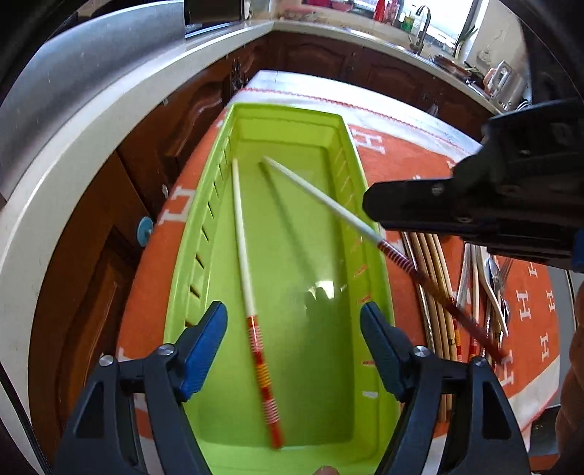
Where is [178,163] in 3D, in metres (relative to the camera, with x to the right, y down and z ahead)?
(-0.171, -0.130, 0.294)

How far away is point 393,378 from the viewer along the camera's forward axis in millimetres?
66

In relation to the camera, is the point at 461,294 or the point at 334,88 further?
the point at 334,88

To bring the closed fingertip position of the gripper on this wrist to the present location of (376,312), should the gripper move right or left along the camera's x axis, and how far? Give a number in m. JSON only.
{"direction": "right", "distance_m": 0.040}

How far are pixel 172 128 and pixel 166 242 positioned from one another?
0.627 ft

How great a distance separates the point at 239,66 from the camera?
41.4 centimetres

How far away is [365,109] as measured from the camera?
1.054 feet

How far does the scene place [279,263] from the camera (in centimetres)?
16.4

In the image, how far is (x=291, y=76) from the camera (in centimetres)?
37.4

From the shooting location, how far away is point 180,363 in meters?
0.066

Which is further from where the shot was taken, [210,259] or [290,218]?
[290,218]

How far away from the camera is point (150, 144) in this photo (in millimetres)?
207

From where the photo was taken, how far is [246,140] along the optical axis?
0.226 m

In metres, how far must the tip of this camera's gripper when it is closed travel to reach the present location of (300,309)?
0.022

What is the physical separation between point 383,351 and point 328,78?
96.9 cm

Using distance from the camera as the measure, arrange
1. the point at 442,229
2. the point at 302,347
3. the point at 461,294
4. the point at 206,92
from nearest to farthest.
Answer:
the point at 442,229
the point at 302,347
the point at 461,294
the point at 206,92

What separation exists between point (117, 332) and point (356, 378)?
0.809 ft

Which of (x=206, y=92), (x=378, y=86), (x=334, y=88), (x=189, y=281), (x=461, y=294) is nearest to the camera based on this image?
(x=189, y=281)

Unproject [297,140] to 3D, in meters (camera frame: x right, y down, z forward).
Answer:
(0.007, -0.120, 0.231)

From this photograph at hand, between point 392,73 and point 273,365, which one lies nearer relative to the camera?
point 273,365

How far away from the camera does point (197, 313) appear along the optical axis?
12.3 cm

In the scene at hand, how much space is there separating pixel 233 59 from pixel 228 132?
36.9cm

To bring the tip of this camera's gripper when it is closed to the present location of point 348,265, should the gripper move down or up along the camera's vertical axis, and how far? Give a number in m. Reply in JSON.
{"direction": "up", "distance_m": 0.022}

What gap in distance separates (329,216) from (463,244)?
0.172 meters

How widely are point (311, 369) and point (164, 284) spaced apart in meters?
0.119

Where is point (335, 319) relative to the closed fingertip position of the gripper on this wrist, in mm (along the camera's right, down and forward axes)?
(31, 15, 19)

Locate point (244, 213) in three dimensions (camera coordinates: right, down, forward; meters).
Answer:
(-0.038, -0.028, 0.179)
